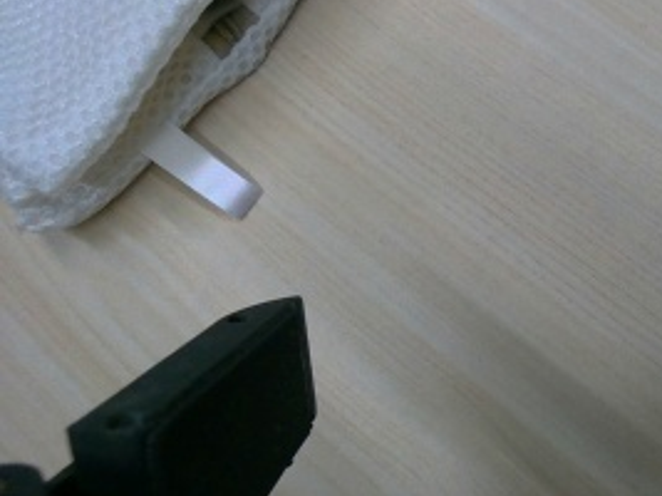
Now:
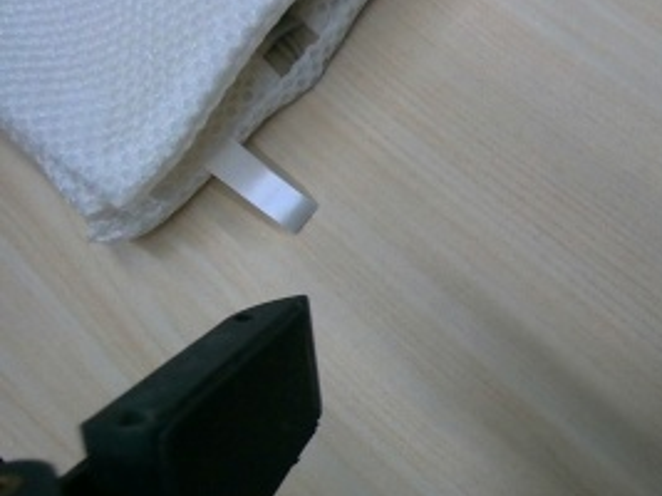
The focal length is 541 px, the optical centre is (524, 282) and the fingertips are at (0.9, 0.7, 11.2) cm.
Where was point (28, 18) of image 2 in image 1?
out of view
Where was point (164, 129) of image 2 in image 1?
[93, 112]
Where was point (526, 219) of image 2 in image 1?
[474, 201]
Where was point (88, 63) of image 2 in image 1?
[9, 43]
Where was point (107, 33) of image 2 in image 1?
[31, 11]
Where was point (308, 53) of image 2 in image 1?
[249, 35]
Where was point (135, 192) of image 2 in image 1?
[63, 177]
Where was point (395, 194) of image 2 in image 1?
[342, 178]
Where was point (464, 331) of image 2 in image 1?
[413, 314]
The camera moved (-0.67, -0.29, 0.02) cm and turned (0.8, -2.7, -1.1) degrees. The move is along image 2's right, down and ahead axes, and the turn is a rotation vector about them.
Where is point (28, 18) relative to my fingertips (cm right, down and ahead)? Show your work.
Match in image 1: out of view, so can't triangulate
Depth by eye ~ 16.3 cm
Right of the camera = (x - centre x) * depth / focal length = (28 - 524) * 16.3 / 541 = -14.9 cm
Down from the camera = (y - centre y) * depth / focal length = (18 - 282) * 16.3 / 541 = -8.0 cm
From the fingertips = (right, down, depth) - fingertips = (-14.9, -8.0, 16.3) - (0.9, 0.7, 11.2) = (-15.8, -8.7, 5.1) cm
Would closing now pinch that exact spot? no
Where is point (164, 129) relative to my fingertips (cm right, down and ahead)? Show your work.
Match in image 1: (93, 112)
Lens distortion: small
With the camera's turn undone = (93, 112) rotated by (-0.8, 2.7, 1.1) degrees = (138, 118)
Disparity in x = 138 - 164 = -26 px
Pixels from centre = 138 - 524 = -386 px
Depth = (focal length * move right - pixels from centre * move ahead) / disparity = (541 * (-0.67) - (-386) * 0.02) / (-26) = (-362.47 - (-7.72)) / (-26) = -354.75 / (-26) = 13.6 cm
Right of the camera ~ -9.2 cm
Down from the camera ~ -3.9 cm
From the fingertips = (right, down, depth) - fingertips = (-9.2, -3.9, 13.6) - (0.9, 0.7, 11.2) = (-10.1, -4.6, 2.4) cm
Would closing now pinch that exact spot? no
